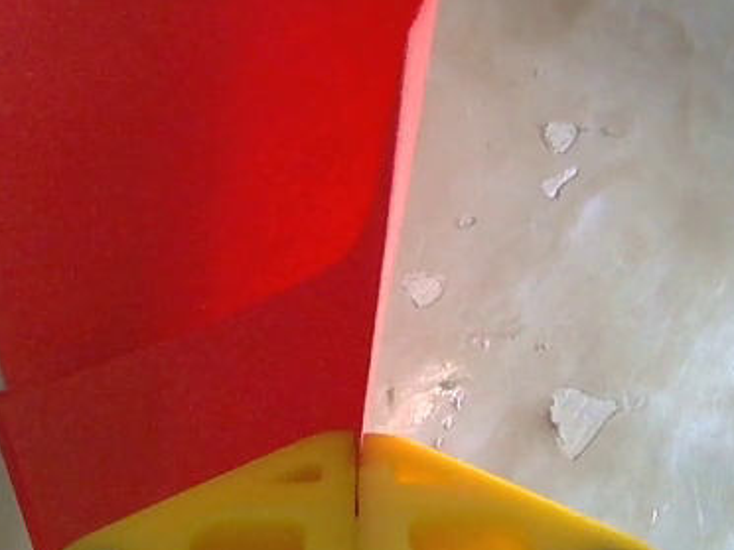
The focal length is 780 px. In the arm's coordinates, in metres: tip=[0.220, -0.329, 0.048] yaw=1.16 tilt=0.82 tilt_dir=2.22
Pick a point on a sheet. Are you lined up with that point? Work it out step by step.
Sheet: at (148, 68)
Where the gripper would land, going straight down: (259, 451)
Offset right in the image ≈ -0.022 m
Offset up in the image ≈ 0.059 m
Image right, in the arm's axes = (cos(yaw), sin(yaw)) = (cos(1.16), sin(1.16)) = (0.399, 0.917)
Image up, in the arm's axes = (-sin(yaw), cos(yaw)) = (-0.917, 0.399)
Move = offset right · image right + offset up · image up = -0.022 · (0.399, 0.917) + 0.059 · (-0.917, 0.399) = (-0.063, 0.003) m
Goal = tip + move = (0.220, -0.329) + (-0.063, 0.003) = (0.157, -0.326) m
Distance to move = √((-0.063)² + 0.003²) = 0.063 m
Lined up (within 0.02 m)? 0.063 ≥ 0.02, so no
